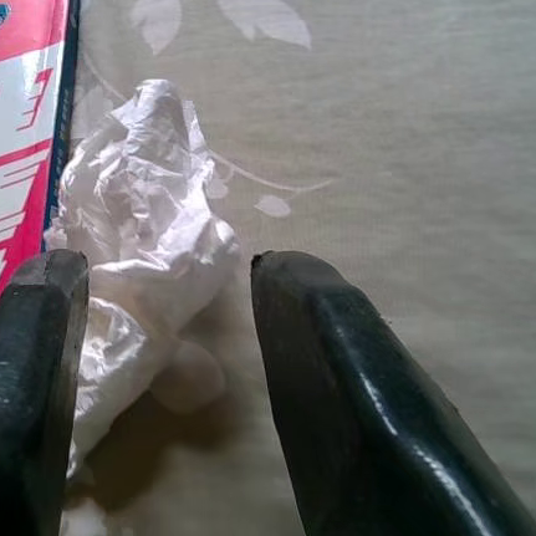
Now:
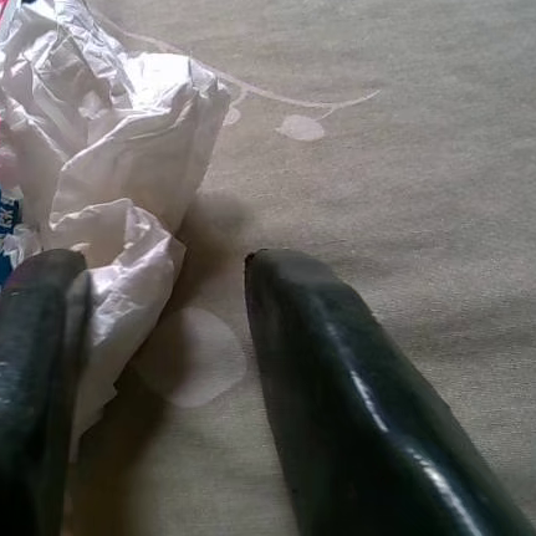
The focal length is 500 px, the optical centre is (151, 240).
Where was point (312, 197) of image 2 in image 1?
hidden
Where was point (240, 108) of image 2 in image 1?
[229, 186]
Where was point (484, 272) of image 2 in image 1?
[393, 326]
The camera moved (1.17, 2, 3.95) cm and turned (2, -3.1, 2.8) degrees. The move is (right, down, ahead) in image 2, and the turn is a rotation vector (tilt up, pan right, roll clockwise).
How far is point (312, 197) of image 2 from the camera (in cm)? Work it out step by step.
Same point in image 1: hidden, so can't triangulate
Estimated depth ≈ 11.6 cm
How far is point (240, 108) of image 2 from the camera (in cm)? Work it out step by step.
Same point in image 1: (229, 186)
Lens distortion: small
Corrected for the turn = (229, 186) rotated by (-2, 3.1, -2.8) degrees = (254, 199)
Disparity in y = 199 − 108 = 91 px
Pixels from centre = 199 − 240 = -41 px
Depth = (focal length × move down − pixels from centre × move ahead) / disparity = (500 × 2 − (-41) × 3.95) / 91 = (1000 − (-161.95)) / 91 = 1161.95 / 91 = 12.8 cm
